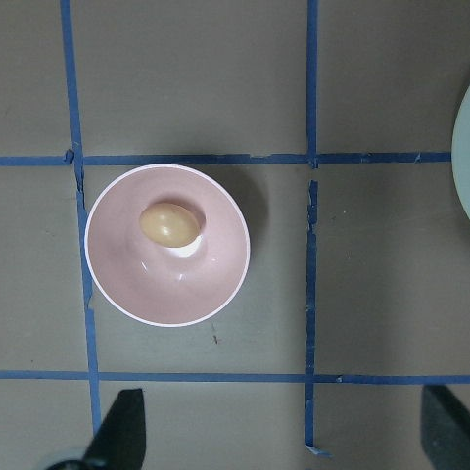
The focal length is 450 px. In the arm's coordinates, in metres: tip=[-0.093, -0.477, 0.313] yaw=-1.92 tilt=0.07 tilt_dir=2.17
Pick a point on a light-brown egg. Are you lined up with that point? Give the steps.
Light-brown egg: at (168, 224)
Spot straight below the gripper: (269, 241)
Error right in the image: about -0.098 m
Error up in the image: about 0.022 m
Image right, in the arm's axes = (cos(yaw), sin(yaw)) = (cos(-1.92), sin(-1.92)) = (-0.342, -0.940)
Image up, in the arm's axes = (-sin(yaw), cos(yaw)) = (0.940, -0.342)
Move = error right * image right + error up * image up = -0.098 * (-0.342, -0.940) + 0.022 * (0.940, -0.342) = (0.054, 0.085) m
Target = tip + move = (-0.093, -0.477) + (0.054, 0.085) = (-0.039, -0.392) m
Distance to move = sqrt(0.054^2 + 0.085^2) = 0.101 m
Lined up (within 0.02 m)? 0.101 >= 0.02, so no
